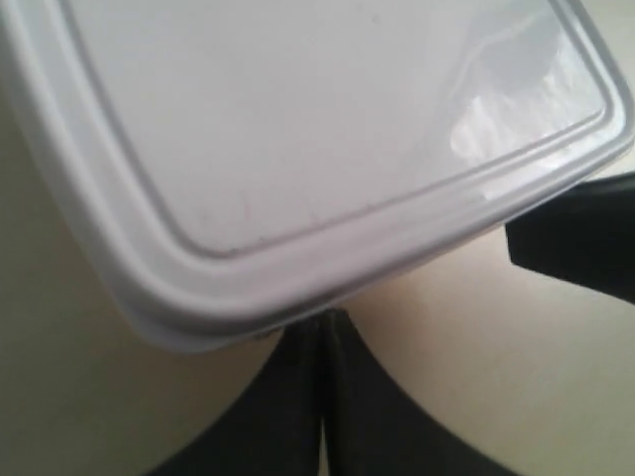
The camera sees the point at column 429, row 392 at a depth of 18 cm.
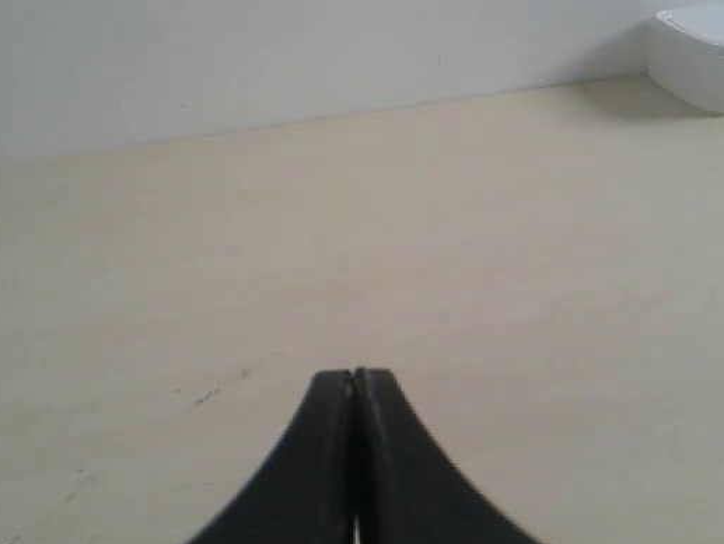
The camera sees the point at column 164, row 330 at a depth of 43 cm.
